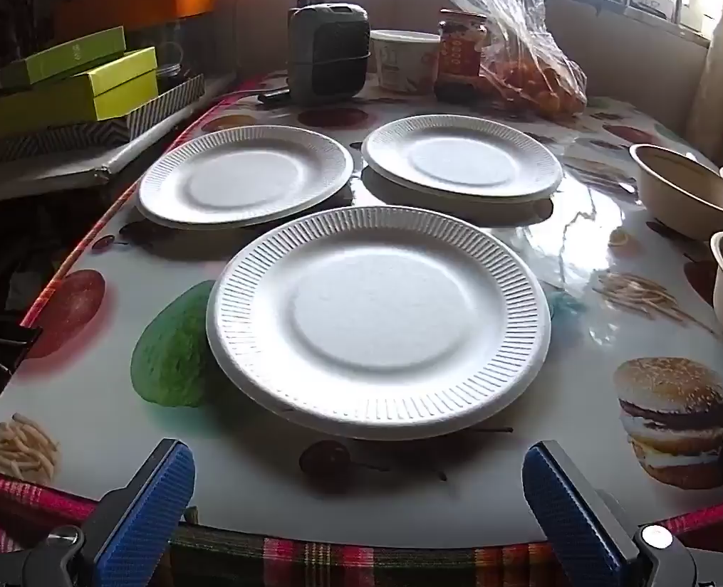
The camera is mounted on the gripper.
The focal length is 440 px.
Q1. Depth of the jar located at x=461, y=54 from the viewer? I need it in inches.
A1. 20.2 in

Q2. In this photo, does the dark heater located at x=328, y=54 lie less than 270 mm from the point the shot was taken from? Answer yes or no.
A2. no

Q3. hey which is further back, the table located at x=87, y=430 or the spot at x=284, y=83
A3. the spot at x=284, y=83

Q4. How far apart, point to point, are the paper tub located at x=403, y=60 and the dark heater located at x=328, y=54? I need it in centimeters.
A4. 13.5 cm

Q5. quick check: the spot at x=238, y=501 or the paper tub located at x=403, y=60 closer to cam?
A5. the spot at x=238, y=501

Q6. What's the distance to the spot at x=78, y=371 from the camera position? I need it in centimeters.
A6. 19.2 cm

